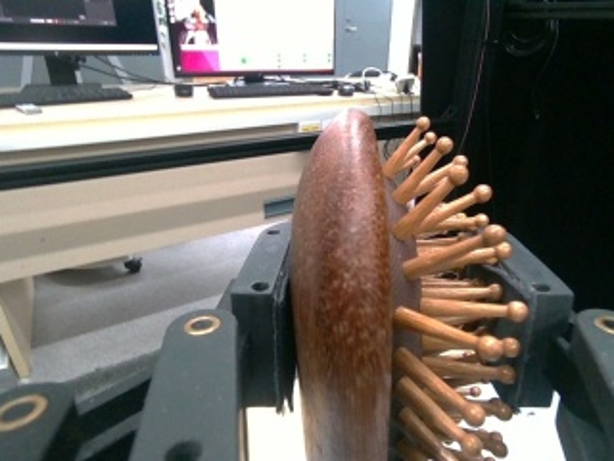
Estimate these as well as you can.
range to the spot at 572,275 ... 1.26 metres
depth order the spot at 89,346 vs the spot at 605,219 - farther ... the spot at 89,346
the spot at 377,365 → the spot at 572,275 length ... 1.47 metres
measured depth of the spot at 377,365 ... 0.07 metres
the spot at 135,169-the spot at 296,110 closer to camera ... the spot at 135,169
the spot at 275,70 depth ... 1.58 metres
the spot at 296,110–the spot at 89,346 distance ... 1.03 metres
true distance the spot at 275,70 to the spot at 135,169 ... 0.86 metres
